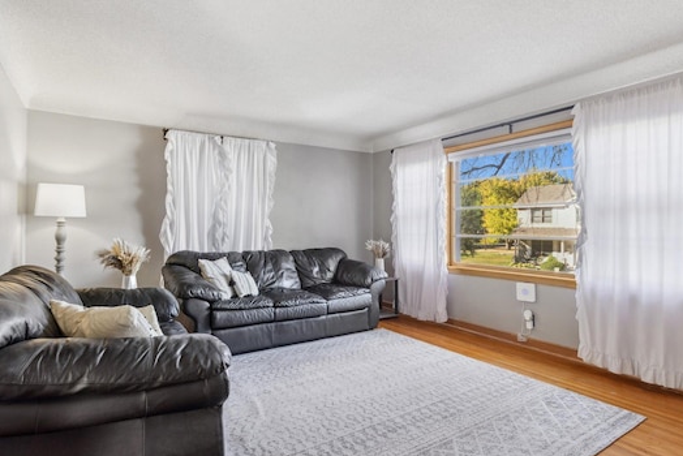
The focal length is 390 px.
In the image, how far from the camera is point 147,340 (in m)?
1.59

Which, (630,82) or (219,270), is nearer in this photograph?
(630,82)

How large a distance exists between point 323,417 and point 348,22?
96.9 inches

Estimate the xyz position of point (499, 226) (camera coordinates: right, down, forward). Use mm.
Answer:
(1747, -18, 4462)

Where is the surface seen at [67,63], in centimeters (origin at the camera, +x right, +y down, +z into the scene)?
(-216, -130, 303)

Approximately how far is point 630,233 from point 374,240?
3318mm

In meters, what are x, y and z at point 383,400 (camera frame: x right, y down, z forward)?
(0.28, 1.16, 2.64)

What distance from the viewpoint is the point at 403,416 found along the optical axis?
2.42m

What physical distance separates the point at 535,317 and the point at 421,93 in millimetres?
2430

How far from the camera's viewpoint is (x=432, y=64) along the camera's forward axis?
3188mm

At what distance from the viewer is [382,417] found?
7.89 feet

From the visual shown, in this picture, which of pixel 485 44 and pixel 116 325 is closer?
pixel 116 325

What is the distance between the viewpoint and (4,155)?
2866 mm

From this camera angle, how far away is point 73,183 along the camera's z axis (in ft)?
13.0

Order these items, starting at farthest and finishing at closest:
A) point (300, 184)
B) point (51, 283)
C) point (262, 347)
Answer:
point (300, 184) > point (262, 347) > point (51, 283)

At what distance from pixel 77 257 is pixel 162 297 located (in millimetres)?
1702

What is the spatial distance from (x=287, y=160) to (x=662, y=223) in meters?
3.94

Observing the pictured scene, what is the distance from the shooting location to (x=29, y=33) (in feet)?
8.39

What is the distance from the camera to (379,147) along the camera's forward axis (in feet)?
19.2

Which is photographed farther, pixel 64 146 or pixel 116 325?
pixel 64 146

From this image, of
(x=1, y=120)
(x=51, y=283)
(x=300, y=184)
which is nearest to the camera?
(x=51, y=283)

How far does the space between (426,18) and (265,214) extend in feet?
10.1

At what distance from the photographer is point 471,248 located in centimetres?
476
